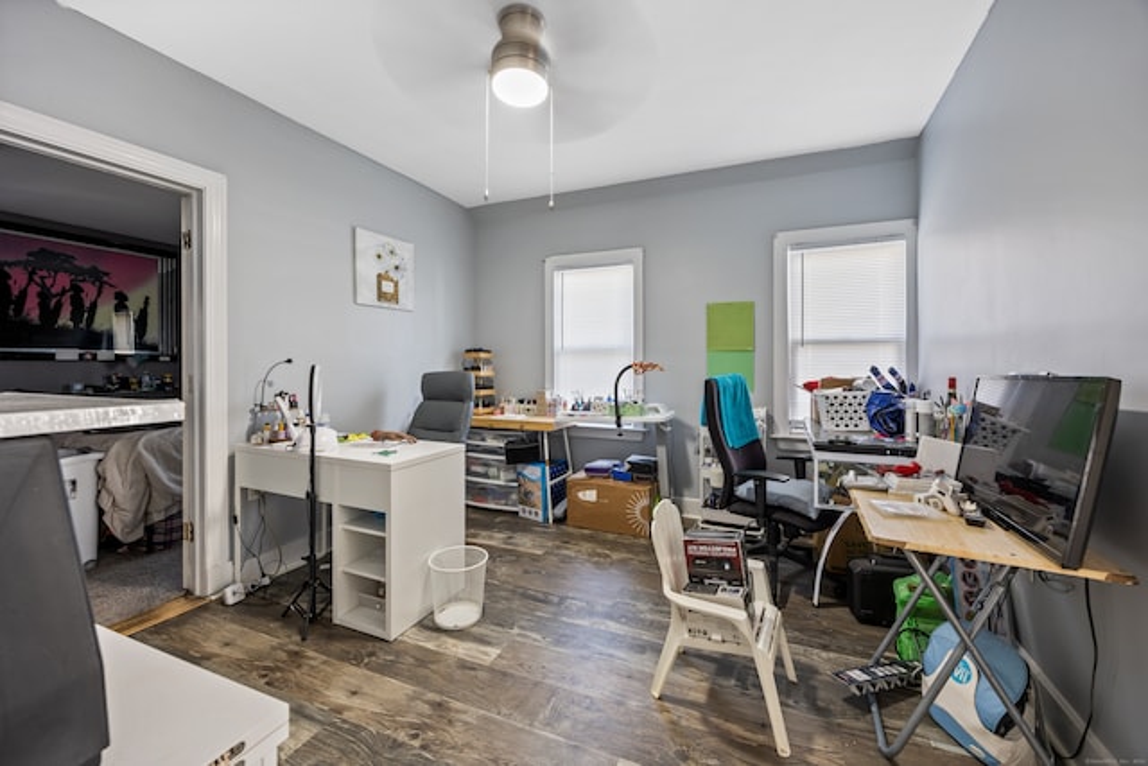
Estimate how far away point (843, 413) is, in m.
2.740
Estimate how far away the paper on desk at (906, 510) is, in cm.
158.2
